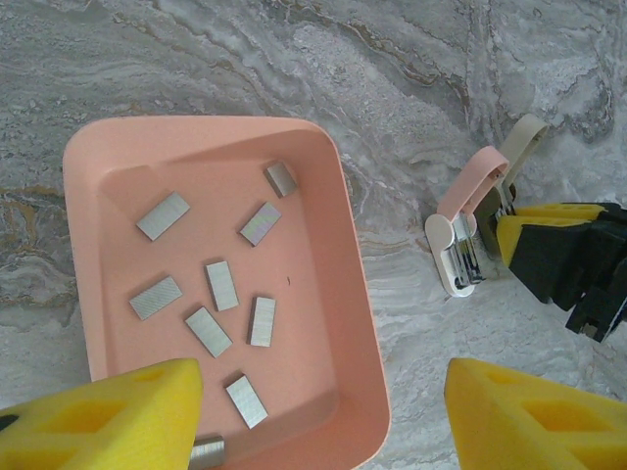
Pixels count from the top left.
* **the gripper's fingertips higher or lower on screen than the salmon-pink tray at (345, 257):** lower
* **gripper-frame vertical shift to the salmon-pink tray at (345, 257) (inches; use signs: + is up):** -1.3
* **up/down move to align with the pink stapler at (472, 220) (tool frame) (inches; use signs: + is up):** -1.5
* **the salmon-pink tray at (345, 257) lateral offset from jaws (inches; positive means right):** +0.5
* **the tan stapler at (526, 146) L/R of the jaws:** right
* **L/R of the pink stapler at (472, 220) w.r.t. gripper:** right
